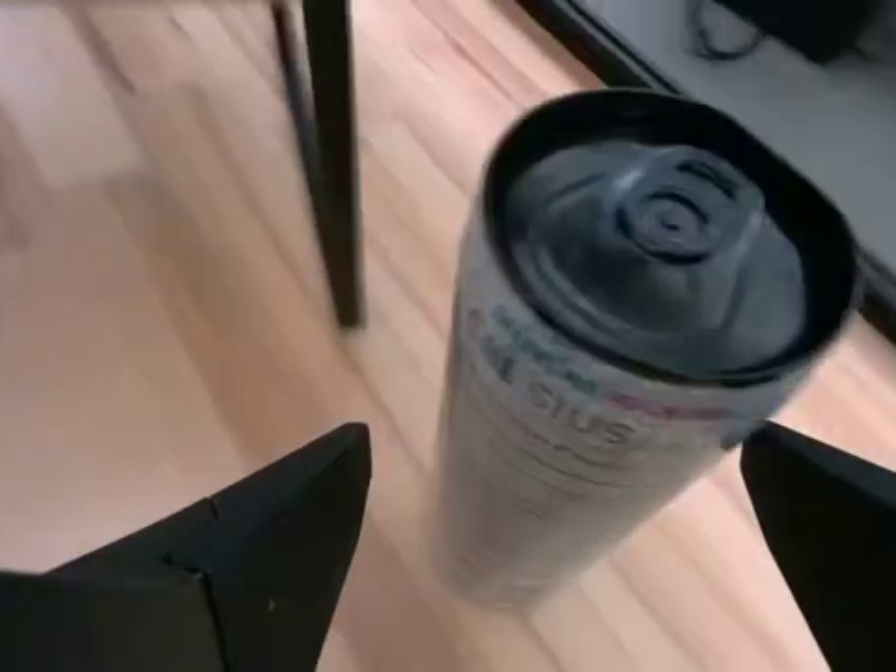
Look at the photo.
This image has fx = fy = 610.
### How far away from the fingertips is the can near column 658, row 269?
Estimated at 3.7cm.

